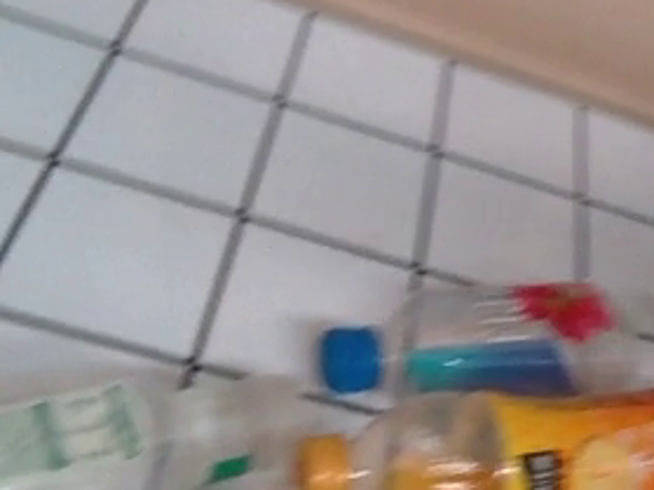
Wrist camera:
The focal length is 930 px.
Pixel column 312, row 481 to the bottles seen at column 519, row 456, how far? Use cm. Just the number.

8.5

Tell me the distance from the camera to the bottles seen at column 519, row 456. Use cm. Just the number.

37.4

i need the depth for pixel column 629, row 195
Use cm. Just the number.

60.3

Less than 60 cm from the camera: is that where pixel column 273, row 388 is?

Yes

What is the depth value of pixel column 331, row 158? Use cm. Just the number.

55.5

